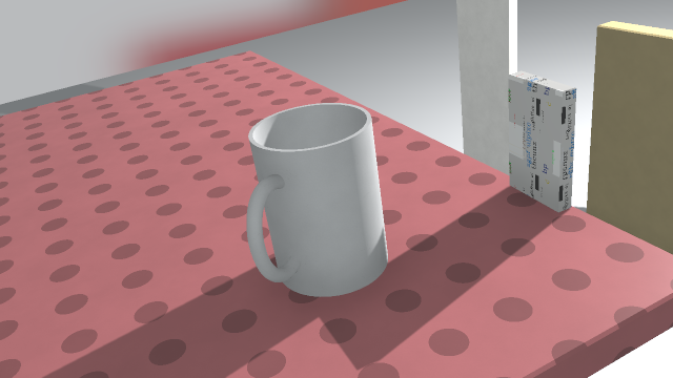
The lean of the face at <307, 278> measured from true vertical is 0 degrees.
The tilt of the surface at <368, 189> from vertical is 0 degrees.
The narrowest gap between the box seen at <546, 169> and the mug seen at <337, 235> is 14 cm.
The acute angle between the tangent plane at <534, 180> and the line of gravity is 0 degrees.
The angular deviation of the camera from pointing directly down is 63 degrees.
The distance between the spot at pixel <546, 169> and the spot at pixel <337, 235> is 19 cm.
